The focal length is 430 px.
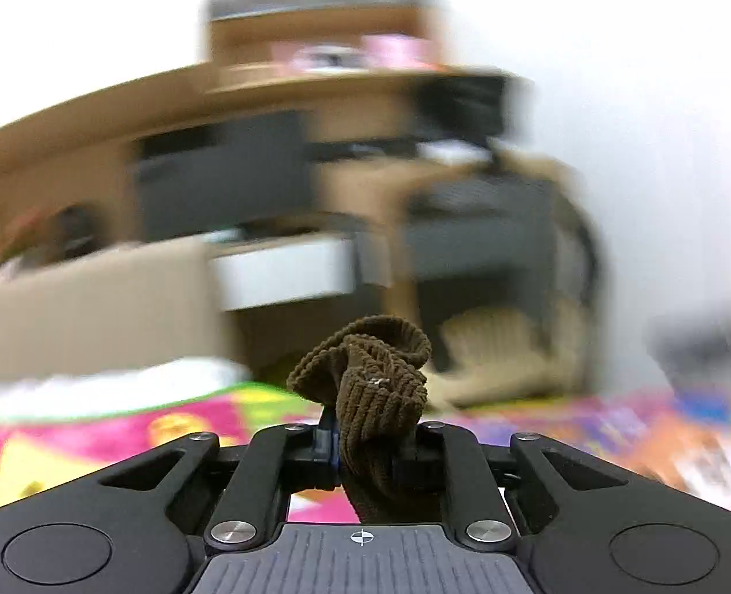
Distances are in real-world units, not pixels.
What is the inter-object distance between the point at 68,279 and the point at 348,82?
1.197 m

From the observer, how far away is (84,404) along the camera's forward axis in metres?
0.803

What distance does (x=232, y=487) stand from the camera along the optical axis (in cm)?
7.3

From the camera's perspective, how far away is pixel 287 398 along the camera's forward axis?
2.610 feet

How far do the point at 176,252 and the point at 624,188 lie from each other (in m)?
1.111

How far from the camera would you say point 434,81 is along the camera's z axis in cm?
77.9

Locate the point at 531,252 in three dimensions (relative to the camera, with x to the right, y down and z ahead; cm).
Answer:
(37.2, -10.1, 92.3)

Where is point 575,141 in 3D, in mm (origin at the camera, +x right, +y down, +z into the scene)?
(506, -378, 917)

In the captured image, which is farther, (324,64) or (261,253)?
(324,64)

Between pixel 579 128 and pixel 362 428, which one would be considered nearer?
pixel 362 428

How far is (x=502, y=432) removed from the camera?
0.525 meters

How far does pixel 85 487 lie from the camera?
0.063m

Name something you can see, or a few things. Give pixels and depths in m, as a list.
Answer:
- colourful play mat (70, 441): 0.479 m
- brown ribbed sweater (380, 383): 0.102 m

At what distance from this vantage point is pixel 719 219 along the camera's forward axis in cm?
55.7

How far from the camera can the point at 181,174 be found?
1440mm

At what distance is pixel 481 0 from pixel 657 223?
2.984 ft

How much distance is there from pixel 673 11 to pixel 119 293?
4.716ft

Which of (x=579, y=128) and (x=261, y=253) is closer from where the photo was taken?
(x=579, y=128)
